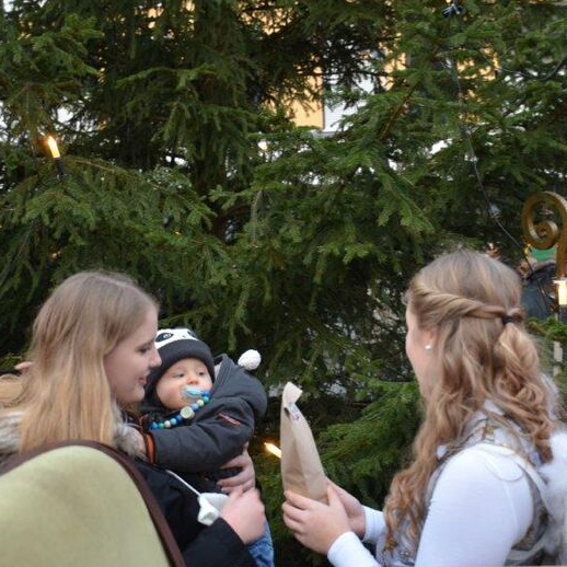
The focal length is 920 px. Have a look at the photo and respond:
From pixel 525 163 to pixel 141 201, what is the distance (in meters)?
1.78

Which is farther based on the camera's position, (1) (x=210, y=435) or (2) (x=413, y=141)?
(2) (x=413, y=141)

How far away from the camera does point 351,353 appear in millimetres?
4092

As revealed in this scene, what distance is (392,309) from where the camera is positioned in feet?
14.6

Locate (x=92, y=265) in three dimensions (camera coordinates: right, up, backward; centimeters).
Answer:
(-87, 8, -421)

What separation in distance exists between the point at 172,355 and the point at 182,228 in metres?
1.57

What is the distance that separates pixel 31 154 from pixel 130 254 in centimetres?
74

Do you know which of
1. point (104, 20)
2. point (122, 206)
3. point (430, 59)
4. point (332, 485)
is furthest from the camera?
point (104, 20)

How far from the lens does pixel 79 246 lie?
4247 millimetres

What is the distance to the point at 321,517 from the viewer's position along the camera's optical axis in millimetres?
2048

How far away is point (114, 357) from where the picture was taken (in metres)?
2.16

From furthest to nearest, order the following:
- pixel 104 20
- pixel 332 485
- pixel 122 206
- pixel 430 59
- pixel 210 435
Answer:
pixel 104 20 → pixel 122 206 → pixel 430 59 → pixel 210 435 → pixel 332 485

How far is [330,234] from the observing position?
3767 millimetres

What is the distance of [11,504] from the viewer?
104cm

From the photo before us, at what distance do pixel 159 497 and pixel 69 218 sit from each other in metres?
2.13

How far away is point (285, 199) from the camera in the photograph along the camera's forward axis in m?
3.87

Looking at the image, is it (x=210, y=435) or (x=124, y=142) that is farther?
(x=124, y=142)

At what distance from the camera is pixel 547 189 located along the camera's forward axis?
4.33 m

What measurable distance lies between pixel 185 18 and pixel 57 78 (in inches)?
34.7

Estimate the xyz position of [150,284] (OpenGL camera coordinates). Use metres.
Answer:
(-0.63, 0.00, -4.35)

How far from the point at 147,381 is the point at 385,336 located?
1.97m

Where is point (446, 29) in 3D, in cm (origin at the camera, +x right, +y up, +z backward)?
(59, 92, -333)
